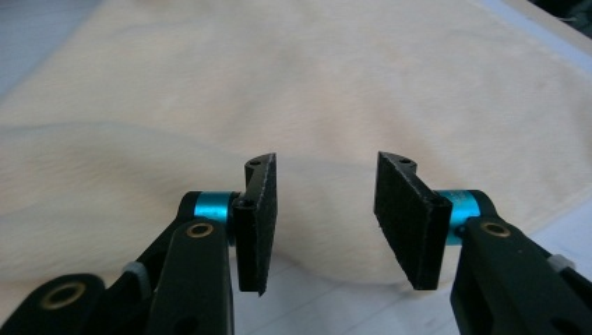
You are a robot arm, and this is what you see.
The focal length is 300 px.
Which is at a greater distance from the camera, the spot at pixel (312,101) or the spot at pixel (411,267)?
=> The spot at pixel (312,101), it's more distant.
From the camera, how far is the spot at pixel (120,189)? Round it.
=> 18cm, roughly.
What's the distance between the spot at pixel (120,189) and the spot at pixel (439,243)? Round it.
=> Looks like 17cm.
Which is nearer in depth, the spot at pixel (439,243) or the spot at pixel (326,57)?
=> Closer: the spot at pixel (439,243)
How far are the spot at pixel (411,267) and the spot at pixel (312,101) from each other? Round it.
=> Just about 17cm.
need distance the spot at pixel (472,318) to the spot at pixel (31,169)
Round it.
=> Looks like 23cm.
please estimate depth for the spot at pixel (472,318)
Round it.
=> 7cm, roughly.
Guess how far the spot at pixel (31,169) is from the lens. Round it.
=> It's roughly 18cm from the lens.
